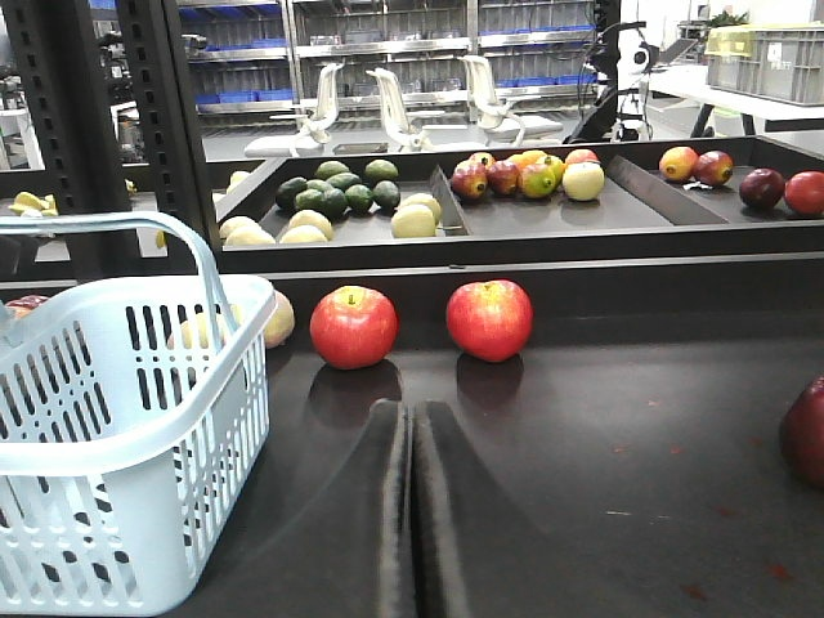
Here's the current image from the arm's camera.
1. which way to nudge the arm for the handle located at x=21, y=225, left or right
left
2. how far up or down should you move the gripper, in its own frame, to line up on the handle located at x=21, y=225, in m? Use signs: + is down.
0.039
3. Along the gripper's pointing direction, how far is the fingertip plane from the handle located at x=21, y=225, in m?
0.306
